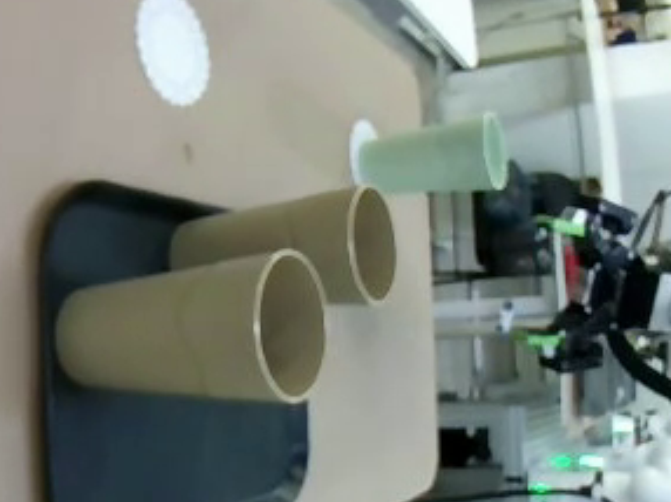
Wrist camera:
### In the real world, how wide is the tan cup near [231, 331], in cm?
7.2 centimetres

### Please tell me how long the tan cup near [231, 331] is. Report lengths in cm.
16.9 centimetres

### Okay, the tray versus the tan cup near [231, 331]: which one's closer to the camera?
The tan cup

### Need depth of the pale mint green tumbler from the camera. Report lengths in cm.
90.4 centimetres

